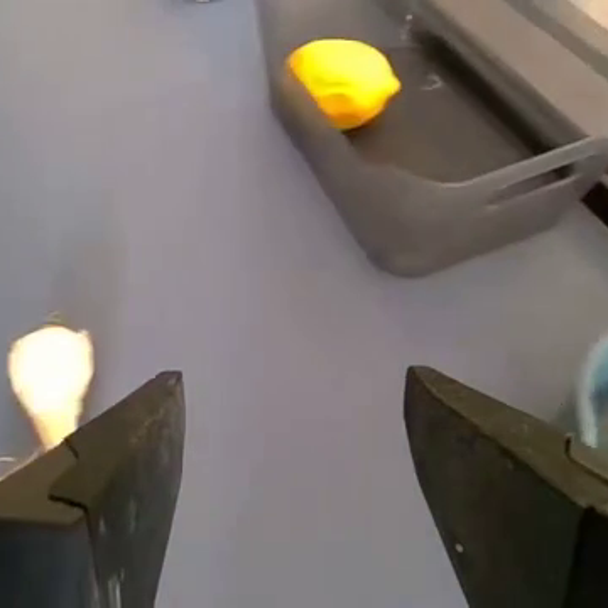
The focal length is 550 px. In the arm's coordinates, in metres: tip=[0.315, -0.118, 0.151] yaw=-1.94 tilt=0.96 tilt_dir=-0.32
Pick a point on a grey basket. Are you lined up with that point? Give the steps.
Grey basket: at (519, 110)
Where the gripper would land if lowered straight down: (284, 545)
Gap right in the image ≈ 0.152 m
Gap up in the image ≈ 0.239 m
Image right, in the arm's axes = (cos(yaw), sin(yaw)) = (cos(-1.94), sin(-1.94)) = (-0.361, -0.933)
Image up, in the arm's axes = (-sin(yaw), cos(yaw)) = (0.933, -0.361)
Move = gap right × image right + gap up × image up = 0.152 × (-0.361, -0.933) + 0.239 × (0.933, -0.361) = (0.168, -0.228) m
Target = tip + move = (0.315, -0.118) + (0.168, -0.228) = (0.483, -0.346) m
Length of the move = √(0.168² + (-0.228)²) = 0.283 m
Lined up (within 0.02 m)? 0.283 ≥ 0.02, so no
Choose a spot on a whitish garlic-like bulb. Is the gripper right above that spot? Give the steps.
Whitish garlic-like bulb: at (51, 357)
Where the gripper would land if lowered straight down: (284, 545)
Gap right in the image ≈ -0.103 m
Gap up in the image ≈ 0.074 m
Image right, in the arm's axes = (cos(yaw), sin(yaw)) = (cos(-1.94), sin(-1.94)) = (-0.361, -0.933)
Image up, in the arm's axes = (-sin(yaw), cos(yaw)) = (0.933, -0.361)
Move = gap right × image right + gap up × image up = -0.103 × (-0.361, -0.933) + 0.074 × (0.933, -0.361) = (0.106, 0.069) m
Target = tip + move = (0.315, -0.118) + (0.106, 0.069) = (0.421, -0.049) m
Length of the move = √(0.106² + 0.069²) = 0.126 m
Lined up (within 0.02 m)? 0.126 ≥ 0.02, so no
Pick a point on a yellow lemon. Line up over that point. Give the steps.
Yellow lemon: at (343, 73)
Where the gripper would land if lowered straight down: (284, 545)
Gap right in the image ≈ 0.043 m
Gap up in the image ≈ 0.245 m
Image right, in the arm's axes = (cos(yaw), sin(yaw)) = (cos(-1.94), sin(-1.94)) = (-0.361, -0.933)
Image up, in the arm's axes = (-sin(yaw), cos(yaw)) = (0.933, -0.361)
Move = gap right × image right + gap up × image up = 0.043 × (-0.361, -0.933) + 0.245 × (0.933, -0.361) = (0.213, -0.129) m
Target = tip + move = (0.315, -0.118) + (0.213, -0.129) = (0.528, -0.247) m
Length of the move = √(0.213² + (-0.129)²) = 0.249 m
Lined up before moving (within 0.02 m)? 0.249 ≥ 0.02, so no
